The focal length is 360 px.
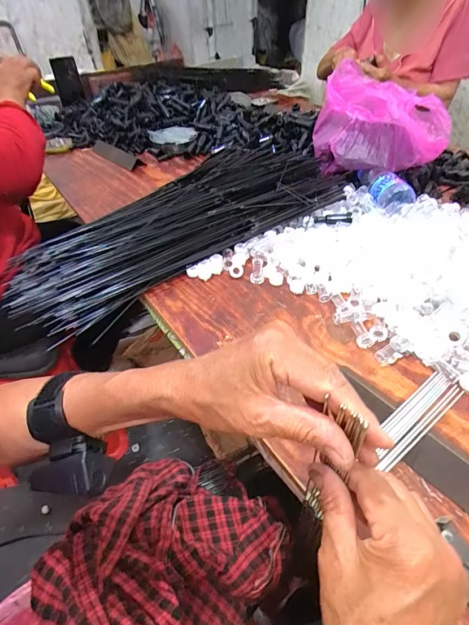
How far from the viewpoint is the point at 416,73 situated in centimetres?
116.9

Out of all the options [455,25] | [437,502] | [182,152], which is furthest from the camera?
[455,25]

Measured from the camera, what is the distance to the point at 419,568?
0.187 metres

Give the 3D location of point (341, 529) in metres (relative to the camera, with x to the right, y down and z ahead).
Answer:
(0.067, 0.136, 0.224)

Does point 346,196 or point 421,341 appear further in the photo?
point 346,196

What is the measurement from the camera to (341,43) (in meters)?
1.241

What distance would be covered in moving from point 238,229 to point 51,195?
5.672 ft

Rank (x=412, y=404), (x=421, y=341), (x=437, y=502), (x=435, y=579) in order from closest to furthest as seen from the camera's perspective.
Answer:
(x=435, y=579), (x=437, y=502), (x=412, y=404), (x=421, y=341)

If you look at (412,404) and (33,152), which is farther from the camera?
(33,152)

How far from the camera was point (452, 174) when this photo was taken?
31.25 inches

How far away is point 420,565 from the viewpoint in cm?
18.8

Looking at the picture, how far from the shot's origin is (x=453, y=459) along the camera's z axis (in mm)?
347

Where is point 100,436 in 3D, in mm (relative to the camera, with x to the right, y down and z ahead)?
(-115, 107, 307)

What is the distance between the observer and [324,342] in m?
0.485

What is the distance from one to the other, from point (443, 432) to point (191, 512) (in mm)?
322

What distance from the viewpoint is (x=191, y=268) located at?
58.4cm

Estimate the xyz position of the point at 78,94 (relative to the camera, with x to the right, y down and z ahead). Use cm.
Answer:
(-53.6, -74.9, 122.5)

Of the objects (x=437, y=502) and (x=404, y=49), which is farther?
(x=404, y=49)

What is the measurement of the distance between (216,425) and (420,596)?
13.9 cm

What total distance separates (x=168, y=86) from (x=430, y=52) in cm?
83.6

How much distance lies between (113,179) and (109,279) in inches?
16.22

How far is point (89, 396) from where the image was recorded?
277 mm

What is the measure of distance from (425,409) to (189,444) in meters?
0.937
